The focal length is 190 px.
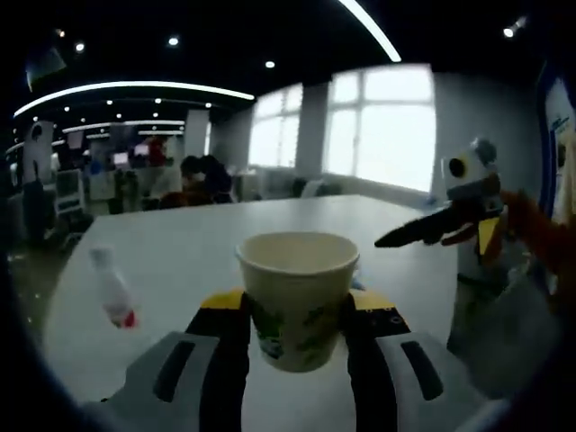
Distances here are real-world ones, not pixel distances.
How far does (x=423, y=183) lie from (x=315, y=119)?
1.990 meters

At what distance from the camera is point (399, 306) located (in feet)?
1.128

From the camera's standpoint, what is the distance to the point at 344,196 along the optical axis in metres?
1.917

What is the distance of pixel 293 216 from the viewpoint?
3.297 ft

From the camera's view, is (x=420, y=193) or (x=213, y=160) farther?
(x=213, y=160)

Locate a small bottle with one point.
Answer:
(112, 290)

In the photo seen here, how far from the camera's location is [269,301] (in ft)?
0.274

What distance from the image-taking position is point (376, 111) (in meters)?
2.241

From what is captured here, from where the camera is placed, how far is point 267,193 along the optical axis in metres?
2.584

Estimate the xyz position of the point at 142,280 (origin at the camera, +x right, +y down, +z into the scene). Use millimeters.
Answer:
(-354, 159, 315)

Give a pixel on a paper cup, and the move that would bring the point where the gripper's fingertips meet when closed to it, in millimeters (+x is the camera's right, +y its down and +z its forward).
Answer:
(297, 301), offset (3, -9, -44)

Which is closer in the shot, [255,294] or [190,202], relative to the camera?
[255,294]

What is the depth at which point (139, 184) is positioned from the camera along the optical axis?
197.6 cm

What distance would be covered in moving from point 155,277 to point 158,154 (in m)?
5.731

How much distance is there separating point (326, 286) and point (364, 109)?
2.924m

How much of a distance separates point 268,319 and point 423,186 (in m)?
2.464

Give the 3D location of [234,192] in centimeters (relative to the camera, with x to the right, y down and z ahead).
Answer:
(-101.7, -32.5, 306.0)

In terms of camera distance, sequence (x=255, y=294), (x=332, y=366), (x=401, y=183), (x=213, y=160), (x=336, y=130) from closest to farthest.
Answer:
1. (x=255, y=294)
2. (x=332, y=366)
3. (x=401, y=183)
4. (x=213, y=160)
5. (x=336, y=130)

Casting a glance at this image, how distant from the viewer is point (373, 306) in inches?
3.39
